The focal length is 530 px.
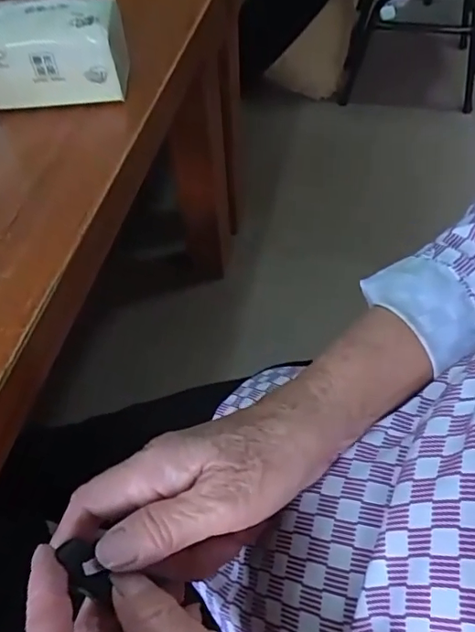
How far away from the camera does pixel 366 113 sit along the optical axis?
158.7 cm

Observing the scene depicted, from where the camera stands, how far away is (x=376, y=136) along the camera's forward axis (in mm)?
1668

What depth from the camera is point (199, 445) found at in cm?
23.3

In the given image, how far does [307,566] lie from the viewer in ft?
0.808

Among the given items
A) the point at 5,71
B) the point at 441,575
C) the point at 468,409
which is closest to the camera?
the point at 441,575

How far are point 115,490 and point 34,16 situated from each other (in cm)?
45.3

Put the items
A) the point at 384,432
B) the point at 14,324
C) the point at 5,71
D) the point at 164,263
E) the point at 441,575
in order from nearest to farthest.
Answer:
the point at 441,575 < the point at 384,432 < the point at 14,324 < the point at 5,71 < the point at 164,263

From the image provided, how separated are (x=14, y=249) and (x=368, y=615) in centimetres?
35.1

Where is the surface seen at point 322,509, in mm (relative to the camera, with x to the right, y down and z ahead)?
(42, 95, 257)

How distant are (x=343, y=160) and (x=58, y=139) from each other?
1388mm

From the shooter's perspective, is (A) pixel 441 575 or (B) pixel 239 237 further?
(B) pixel 239 237

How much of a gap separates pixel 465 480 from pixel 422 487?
0.72 inches

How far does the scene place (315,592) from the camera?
0.239m

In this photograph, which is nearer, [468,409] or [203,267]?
[468,409]

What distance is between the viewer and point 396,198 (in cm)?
184.0

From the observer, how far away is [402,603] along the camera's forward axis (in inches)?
8.09

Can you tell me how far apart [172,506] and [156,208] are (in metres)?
0.944

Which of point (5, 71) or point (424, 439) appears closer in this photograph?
point (424, 439)

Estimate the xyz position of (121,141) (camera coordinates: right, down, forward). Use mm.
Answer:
(-116, -174, 529)

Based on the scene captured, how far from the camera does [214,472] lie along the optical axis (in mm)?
226

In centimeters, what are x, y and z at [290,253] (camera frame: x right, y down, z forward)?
(12.5, -14.7, 125.5)

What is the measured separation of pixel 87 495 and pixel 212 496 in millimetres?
61

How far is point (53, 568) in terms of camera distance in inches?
8.28
